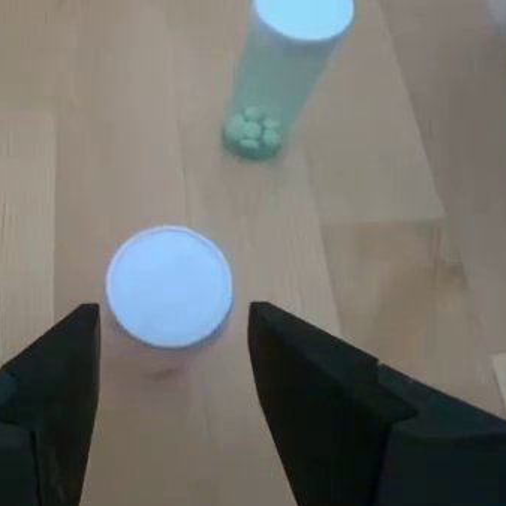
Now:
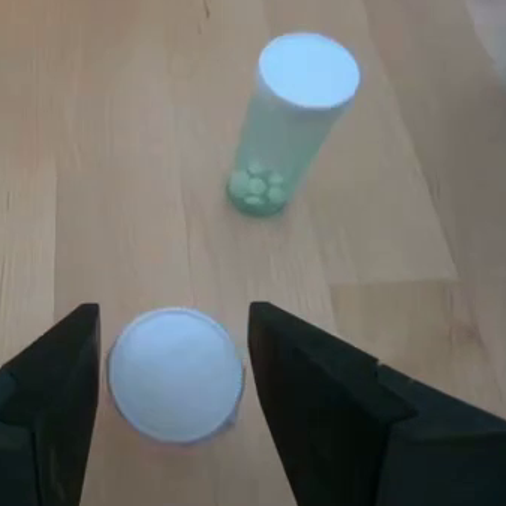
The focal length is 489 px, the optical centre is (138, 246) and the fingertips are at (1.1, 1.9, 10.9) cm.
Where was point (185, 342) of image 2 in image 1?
[178, 259]
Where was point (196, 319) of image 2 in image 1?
[191, 237]
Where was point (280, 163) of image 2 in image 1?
[276, 105]
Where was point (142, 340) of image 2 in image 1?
[137, 256]
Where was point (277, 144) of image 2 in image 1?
[273, 84]
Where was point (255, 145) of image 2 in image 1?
[251, 86]
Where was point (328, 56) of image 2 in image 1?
out of view
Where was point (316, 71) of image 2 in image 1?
[311, 0]
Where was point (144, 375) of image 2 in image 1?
[138, 292]
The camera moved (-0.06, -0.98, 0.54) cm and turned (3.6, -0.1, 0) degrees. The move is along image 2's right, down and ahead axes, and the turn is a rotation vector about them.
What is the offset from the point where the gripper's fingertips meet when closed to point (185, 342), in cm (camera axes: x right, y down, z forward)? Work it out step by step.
In image 1: (178, 259)
Lens distortion: small
With the camera's turn undone = (178, 259) rotated by (-3.6, 0.1, 0) degrees = (179, 290)
Shift in y = 290 − 342 = -52 px
Pixels from centre = 290 − 246 = 44 px
Depth = (focal length × move down − pixels from centre × move ahead) / shift = (489 × (-0.98) − 44 × 0.54) / (-52) = (-479.22 − 23.76) / (-52) = -502.98 / (-52) = 9.7 cm
Right of the camera = (x − centre x) × depth / focal length = (185 − 138) × 9.7 / 489 = 0.9 cm
Down from the camera = (y − centre y) × depth / focal length = (342 − 246) × 9.7 / 489 = 1.9 cm
From the fingertips = (right, down, depth) − fingertips = (0.9, 1.9, 9.7) − (1.1, 1.9, 10.9) = (-0.2, 0.0, -1.2) cm
Is that point where the fingertips would close? yes
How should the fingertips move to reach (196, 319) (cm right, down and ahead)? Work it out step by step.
In image 1: (191, 237)
Lens distortion: small
With the camera's turn undone = (191, 237) rotated by (-3.6, 0.1, 0) degrees = (192, 268)
Shift in y = 268 − 319 = -51 px
Pixels from centre = 268 − 246 = 22 px
Depth = (focal length × move down − pixels from centre × move ahead) / shift = (489 × (-0.98) − 22 × 0.54) / (-51) = (-479.22 − 11.88) / (-51) = -491.1 / (-51) = 9.6 cm
Right of the camera = (x − centre x) × depth / focal length = (196 − 138) × 9.6 / 489 = 1.1 cm
Down from the camera = (y − centre y) × depth / focal length = (319 − 246) × 9.6 / 489 = 1.4 cm
From the fingertips = (right, down, depth) − fingertips = (1.1, 1.4, 9.6) − (1.1, 1.9, 10.9) = (0.0, -0.5, -1.3) cm
Is that point where the fingertips would close? yes
